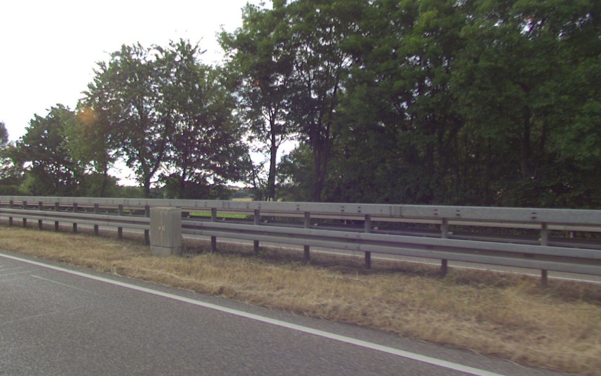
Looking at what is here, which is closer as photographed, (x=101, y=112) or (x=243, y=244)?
(x=243, y=244)

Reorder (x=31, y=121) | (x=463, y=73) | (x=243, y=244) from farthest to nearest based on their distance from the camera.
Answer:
(x=31, y=121), (x=463, y=73), (x=243, y=244)

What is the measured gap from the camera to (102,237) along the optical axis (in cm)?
1391

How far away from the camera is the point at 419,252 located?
7400 mm

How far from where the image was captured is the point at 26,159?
40.8m

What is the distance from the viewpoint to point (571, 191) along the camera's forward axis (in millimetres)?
17450

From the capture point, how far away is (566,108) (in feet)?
50.7

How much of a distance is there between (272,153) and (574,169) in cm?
1444

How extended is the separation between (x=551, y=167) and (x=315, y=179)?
34.3 feet

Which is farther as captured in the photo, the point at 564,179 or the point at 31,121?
the point at 31,121

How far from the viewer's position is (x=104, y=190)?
1405 inches

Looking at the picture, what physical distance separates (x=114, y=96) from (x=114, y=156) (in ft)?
19.5

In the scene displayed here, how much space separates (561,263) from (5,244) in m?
11.3

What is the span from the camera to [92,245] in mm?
12006

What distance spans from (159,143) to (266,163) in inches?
313

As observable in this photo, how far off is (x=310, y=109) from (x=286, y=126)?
195 cm

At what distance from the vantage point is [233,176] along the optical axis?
34205mm

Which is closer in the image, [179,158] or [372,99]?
[372,99]

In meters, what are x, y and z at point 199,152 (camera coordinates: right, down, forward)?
(-6.76, -2.30, 30.26)

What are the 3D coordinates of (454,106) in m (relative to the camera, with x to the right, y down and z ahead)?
(5.55, -2.91, 17.51)

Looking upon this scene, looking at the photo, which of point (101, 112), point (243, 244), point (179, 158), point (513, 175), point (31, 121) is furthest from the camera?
point (31, 121)

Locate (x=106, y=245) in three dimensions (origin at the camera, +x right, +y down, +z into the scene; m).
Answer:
(-5.34, 1.53, 12.10)

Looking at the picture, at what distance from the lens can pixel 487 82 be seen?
53.5 feet
